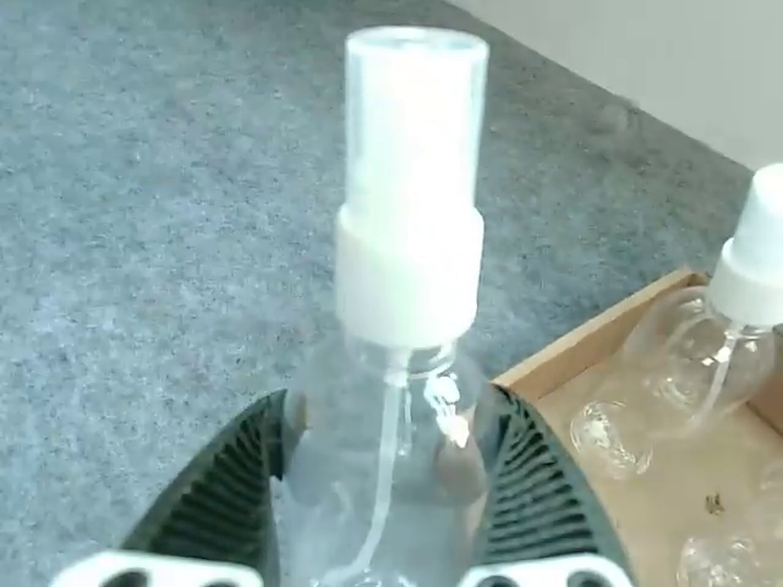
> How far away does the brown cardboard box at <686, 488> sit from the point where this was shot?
23.6 cm, roughly.
